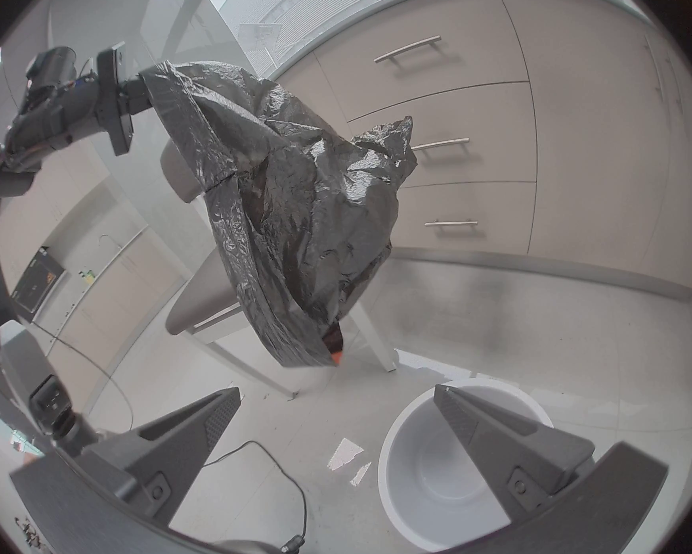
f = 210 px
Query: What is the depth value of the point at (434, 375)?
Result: The camera is 0.477 meters from the point at (434, 375).
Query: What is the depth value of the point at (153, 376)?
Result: The camera is 0.974 meters from the point at (153, 376).
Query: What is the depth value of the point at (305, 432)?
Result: The camera is 0.476 meters from the point at (305, 432).
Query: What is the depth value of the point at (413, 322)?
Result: The camera is 0.624 meters from the point at (413, 322).
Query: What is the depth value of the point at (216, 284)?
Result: The camera is 0.285 meters from the point at (216, 284).
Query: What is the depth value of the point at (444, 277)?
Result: The camera is 0.703 meters from the point at (444, 277).
